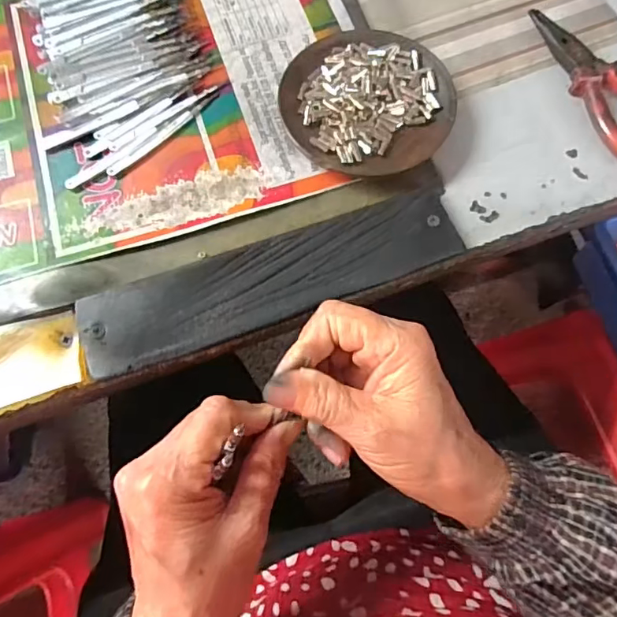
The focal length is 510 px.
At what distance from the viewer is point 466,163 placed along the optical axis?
33.6 centimetres

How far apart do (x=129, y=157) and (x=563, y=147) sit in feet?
0.968

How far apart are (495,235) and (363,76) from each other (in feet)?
0.449

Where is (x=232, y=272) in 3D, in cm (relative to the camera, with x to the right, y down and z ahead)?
(-4.4, -2.4, 30.0)

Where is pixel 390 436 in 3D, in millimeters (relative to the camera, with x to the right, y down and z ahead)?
(37, 55, 233)

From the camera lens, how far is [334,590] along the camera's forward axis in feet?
1.078

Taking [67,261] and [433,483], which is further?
[67,261]

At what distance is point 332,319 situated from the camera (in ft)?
0.803

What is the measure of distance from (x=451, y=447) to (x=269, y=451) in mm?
85

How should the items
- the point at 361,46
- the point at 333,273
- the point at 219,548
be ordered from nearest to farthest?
1. the point at 219,548
2. the point at 333,273
3. the point at 361,46

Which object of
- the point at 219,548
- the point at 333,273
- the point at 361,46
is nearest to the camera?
the point at 219,548

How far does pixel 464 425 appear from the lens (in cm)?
24.5

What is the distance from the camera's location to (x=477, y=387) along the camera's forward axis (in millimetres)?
518

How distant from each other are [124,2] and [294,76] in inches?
5.34

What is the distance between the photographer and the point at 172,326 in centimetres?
29.1

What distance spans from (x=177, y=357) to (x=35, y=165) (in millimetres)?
164

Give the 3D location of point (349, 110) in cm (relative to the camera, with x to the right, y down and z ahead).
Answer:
(2.7, -13.2, 32.4)

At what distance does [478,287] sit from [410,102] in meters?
0.717

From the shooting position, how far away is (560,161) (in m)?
0.338

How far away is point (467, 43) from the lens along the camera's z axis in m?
0.365

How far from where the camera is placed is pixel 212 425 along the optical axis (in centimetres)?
23.5

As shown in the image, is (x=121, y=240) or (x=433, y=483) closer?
(x=433, y=483)
